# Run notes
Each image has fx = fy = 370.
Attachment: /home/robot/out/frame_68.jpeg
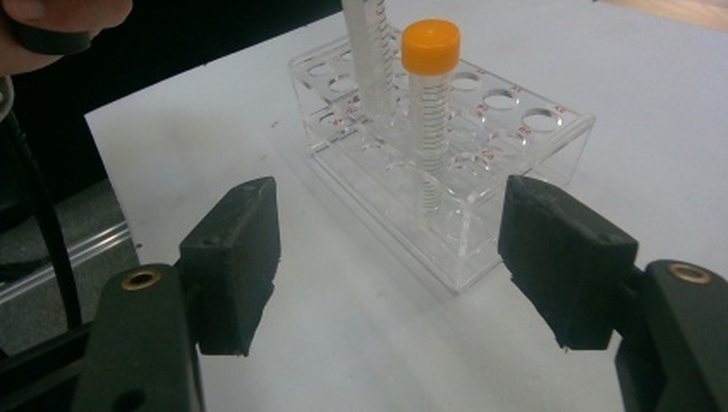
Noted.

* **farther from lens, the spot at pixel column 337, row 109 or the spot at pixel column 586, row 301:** spot at pixel column 337, row 109
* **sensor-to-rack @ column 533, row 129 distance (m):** 0.169
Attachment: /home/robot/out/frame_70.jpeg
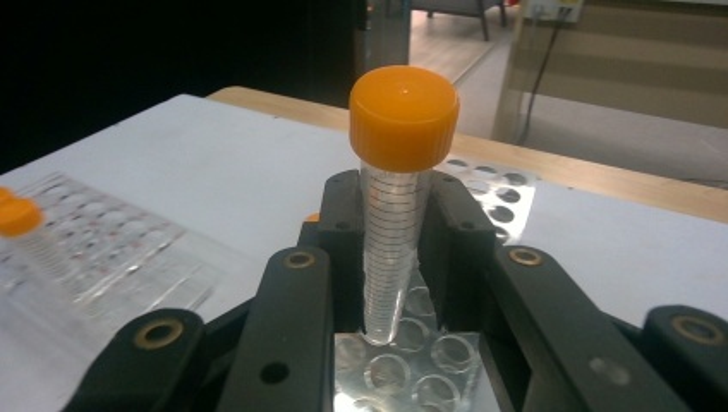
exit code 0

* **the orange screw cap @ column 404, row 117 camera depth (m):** 0.060
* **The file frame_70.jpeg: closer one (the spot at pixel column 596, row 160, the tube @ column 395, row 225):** tube @ column 395, row 225
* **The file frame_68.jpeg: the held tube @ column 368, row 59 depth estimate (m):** 0.160
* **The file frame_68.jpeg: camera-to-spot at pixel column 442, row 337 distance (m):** 0.183
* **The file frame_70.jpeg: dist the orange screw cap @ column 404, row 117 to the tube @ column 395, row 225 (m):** 0.031
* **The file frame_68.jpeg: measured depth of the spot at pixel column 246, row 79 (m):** 0.370
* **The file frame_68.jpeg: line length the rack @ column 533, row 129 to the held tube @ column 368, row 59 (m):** 0.081
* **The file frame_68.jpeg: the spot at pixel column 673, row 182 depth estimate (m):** 0.228
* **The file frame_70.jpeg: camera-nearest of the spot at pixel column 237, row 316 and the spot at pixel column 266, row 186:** spot at pixel column 237, row 316
